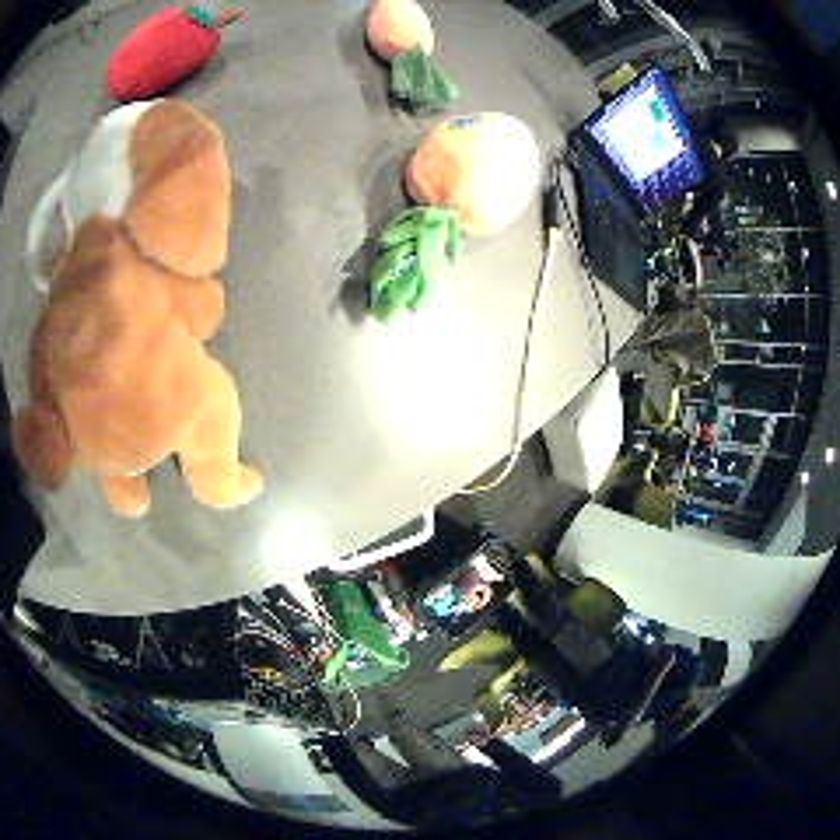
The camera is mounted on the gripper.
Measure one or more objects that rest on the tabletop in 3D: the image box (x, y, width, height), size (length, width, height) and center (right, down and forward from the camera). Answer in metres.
1. plush vegetable with leaves: [371, 112, 171, 206]; [0.148, 0.074, 0.081]; [0.023, -0.125, 0.129] m

